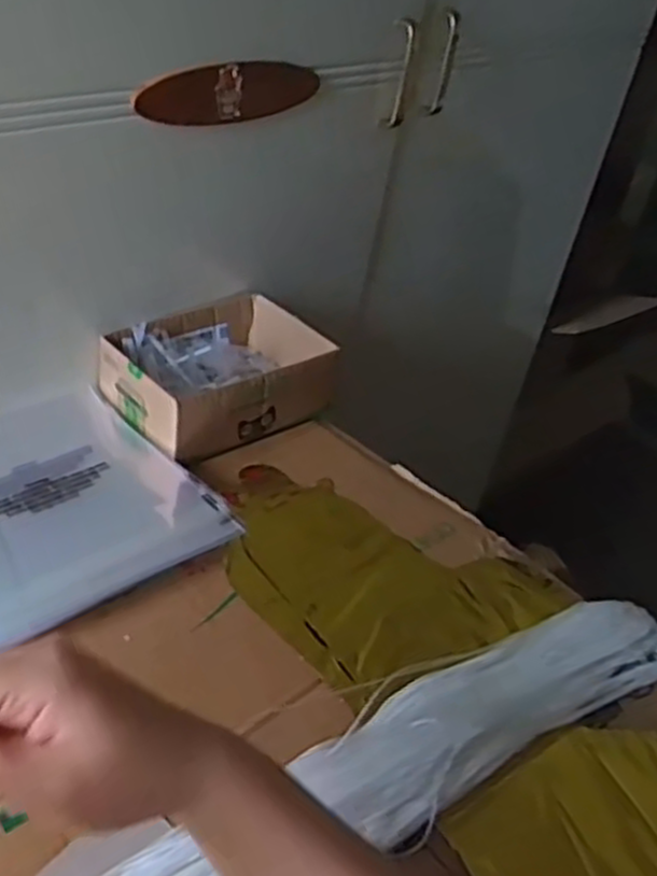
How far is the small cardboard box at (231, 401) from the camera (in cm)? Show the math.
Edge pixels: (115, 409), (333, 342)
True span ≈ 21.2 cm
Span in pixels = sqrt((333 - 115)^2 + (409 - 342)^2) = 228 px
Focal length ≈ 830 px
Distance = focal length * true span / span in pixels = 830 * 21.2 / 228 = 77.2 cm
